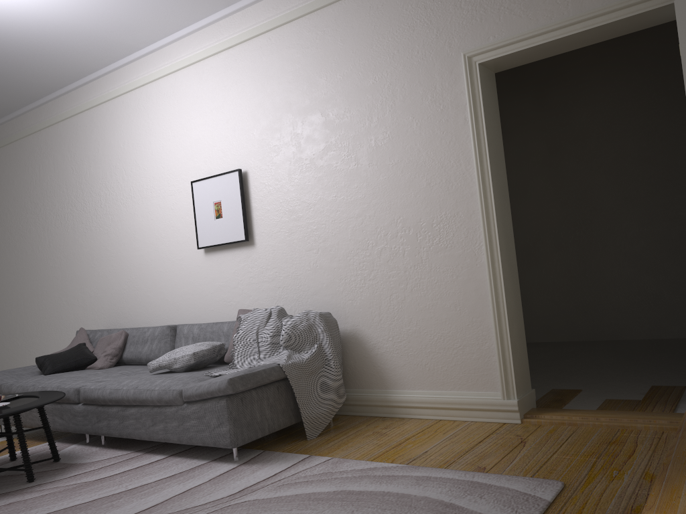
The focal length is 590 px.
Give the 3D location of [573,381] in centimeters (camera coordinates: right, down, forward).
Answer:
(160, 96, 459)

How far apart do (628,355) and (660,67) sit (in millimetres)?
2971

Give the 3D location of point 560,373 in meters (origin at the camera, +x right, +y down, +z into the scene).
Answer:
(1.62, 0.96, 4.95)

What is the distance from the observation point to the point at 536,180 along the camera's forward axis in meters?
6.82

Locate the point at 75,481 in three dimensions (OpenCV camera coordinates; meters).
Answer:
(-1.62, 1.25, 3.30)

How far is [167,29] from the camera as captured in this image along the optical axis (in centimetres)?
496

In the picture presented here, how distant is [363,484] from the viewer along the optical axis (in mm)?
2760

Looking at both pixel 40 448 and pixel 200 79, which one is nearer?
pixel 40 448

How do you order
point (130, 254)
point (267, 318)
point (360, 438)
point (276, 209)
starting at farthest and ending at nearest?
1. point (130, 254)
2. point (276, 209)
3. point (267, 318)
4. point (360, 438)

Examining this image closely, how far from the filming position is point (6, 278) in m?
6.92

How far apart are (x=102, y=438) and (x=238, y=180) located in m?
2.10

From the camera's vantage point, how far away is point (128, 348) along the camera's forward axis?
5.01 m

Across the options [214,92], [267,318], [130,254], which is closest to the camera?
[267,318]

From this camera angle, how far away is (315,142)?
4318 millimetres

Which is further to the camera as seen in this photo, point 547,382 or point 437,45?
point 547,382

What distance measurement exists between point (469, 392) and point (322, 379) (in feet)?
3.09

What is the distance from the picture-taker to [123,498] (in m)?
2.92

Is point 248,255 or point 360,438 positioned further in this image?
point 248,255

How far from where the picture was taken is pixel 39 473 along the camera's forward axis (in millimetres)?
3545

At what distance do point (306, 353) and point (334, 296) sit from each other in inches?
22.0

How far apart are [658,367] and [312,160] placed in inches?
125

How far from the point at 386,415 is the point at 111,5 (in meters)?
3.64

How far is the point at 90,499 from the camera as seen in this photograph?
2.96 m
